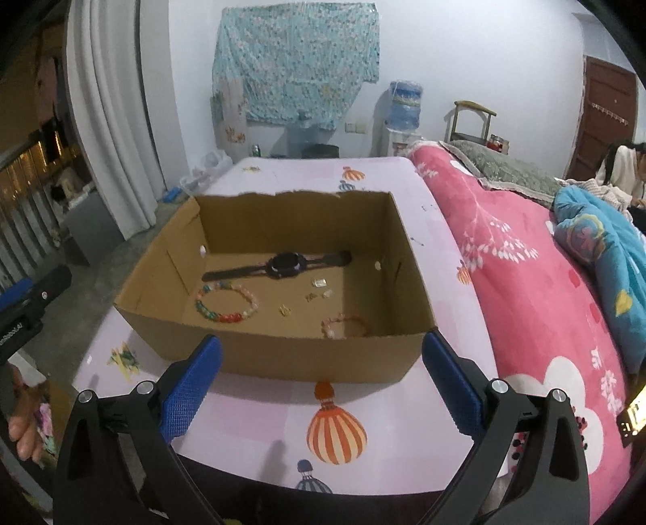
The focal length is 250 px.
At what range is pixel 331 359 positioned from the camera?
19.9 centimetres

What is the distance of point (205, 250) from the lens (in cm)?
39.3

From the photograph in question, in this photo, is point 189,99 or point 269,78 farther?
point 269,78

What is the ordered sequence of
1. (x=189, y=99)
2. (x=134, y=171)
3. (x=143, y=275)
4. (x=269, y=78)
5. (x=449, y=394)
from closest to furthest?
(x=449, y=394)
(x=143, y=275)
(x=134, y=171)
(x=189, y=99)
(x=269, y=78)

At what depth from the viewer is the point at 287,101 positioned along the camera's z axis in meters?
1.683

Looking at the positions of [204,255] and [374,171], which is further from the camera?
[374,171]

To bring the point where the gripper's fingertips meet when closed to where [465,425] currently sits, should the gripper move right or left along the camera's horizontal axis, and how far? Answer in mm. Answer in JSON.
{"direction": "right", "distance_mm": 48}

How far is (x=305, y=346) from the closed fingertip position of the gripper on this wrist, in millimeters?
60

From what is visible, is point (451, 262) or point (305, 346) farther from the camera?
point (451, 262)

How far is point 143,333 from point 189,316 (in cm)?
10.1

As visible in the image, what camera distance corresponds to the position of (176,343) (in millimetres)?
212

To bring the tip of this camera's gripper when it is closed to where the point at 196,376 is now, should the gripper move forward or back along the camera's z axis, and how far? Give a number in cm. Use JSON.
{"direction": "back", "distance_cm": 5.0}

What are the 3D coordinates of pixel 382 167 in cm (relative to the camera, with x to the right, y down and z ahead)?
(17.9, -28.2, 65.3)

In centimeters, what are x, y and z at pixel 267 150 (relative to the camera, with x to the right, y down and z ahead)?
(-46.0, -102.6, 197.8)

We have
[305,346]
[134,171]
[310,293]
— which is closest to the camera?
[305,346]

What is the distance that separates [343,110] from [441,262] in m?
1.840

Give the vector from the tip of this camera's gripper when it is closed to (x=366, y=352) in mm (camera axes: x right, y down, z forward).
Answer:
(36, 31, 58)

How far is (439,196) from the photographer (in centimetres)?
52.9

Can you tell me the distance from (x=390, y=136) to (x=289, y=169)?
1.327 m

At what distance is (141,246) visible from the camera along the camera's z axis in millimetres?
1198

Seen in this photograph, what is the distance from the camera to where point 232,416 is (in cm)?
22.2

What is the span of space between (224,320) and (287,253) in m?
0.140

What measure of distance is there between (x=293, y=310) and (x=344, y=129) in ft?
6.389

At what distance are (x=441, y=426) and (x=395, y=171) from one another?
2.008 ft

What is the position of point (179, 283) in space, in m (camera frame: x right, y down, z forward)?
(-0.199, 0.024, 0.312)

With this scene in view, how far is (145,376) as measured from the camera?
24.1 cm

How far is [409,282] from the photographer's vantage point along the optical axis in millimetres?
234
